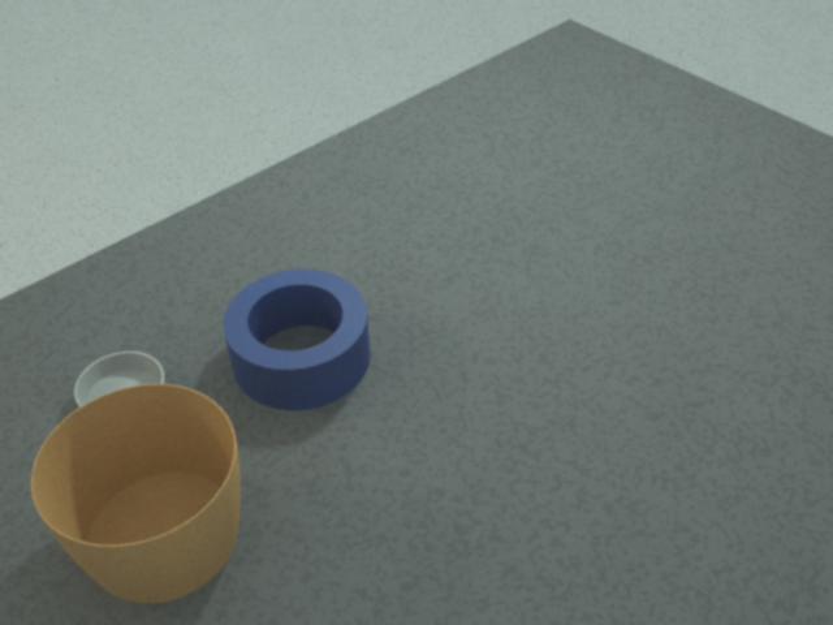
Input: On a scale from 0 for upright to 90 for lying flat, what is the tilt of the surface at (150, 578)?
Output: Around 9 degrees
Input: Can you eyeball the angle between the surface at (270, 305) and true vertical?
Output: Around 0 degrees
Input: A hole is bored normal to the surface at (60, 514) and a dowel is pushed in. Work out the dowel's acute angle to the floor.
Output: Around 8 degrees
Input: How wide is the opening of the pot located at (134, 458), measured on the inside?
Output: Around 5.0 in
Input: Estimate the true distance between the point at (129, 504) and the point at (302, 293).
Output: Around 8.6 in
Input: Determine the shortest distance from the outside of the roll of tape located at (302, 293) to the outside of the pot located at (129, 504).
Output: Around 2.8 in
